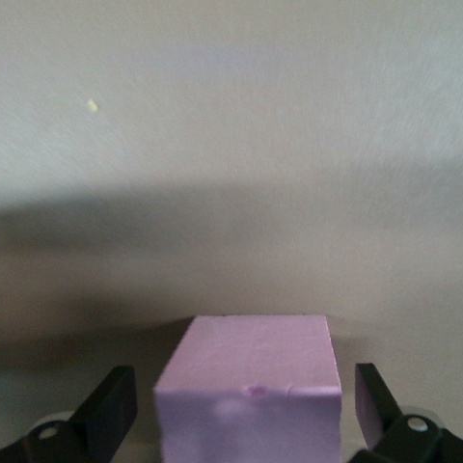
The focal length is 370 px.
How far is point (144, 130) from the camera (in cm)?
16.5
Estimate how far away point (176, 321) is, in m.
0.181
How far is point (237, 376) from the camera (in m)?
0.121
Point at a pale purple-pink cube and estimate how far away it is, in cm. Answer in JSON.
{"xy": [248, 391], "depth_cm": 11.4}
